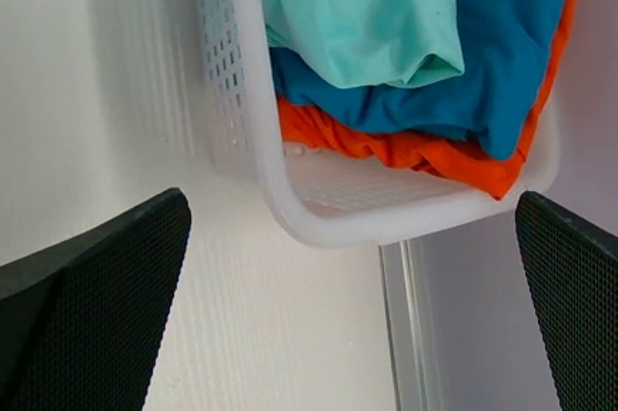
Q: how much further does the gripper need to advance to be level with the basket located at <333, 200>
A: Still 74 millimeters.
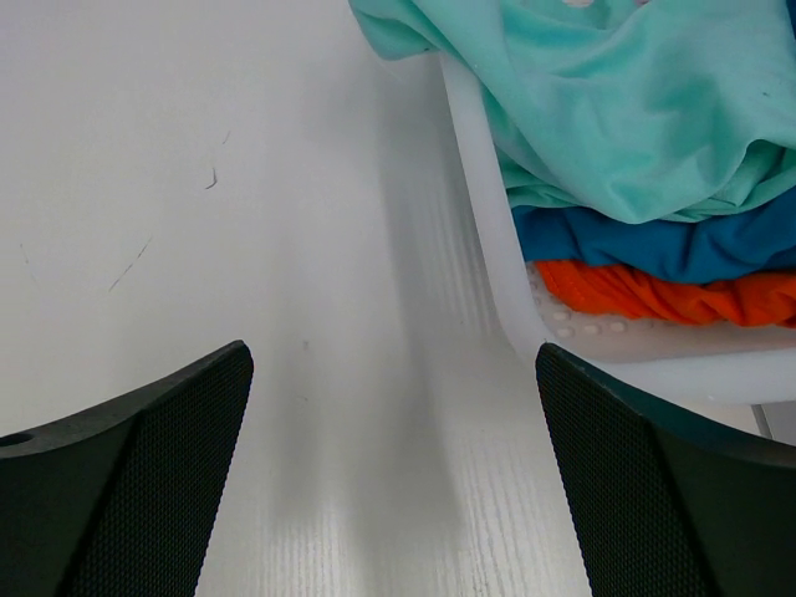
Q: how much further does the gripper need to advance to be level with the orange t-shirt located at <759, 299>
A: Still 53 millimeters.
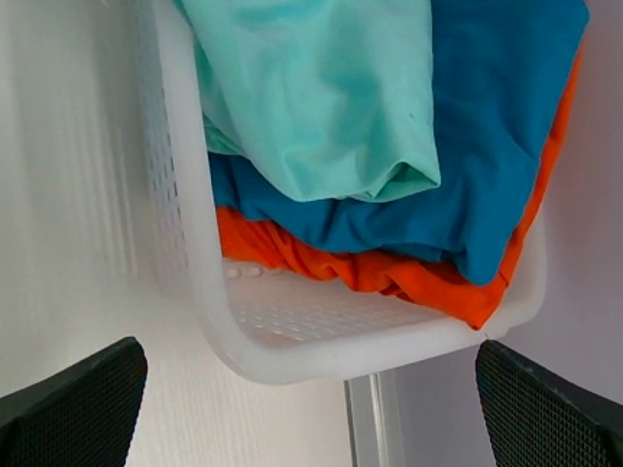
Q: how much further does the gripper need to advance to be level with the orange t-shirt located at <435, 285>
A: Still 107 millimeters.
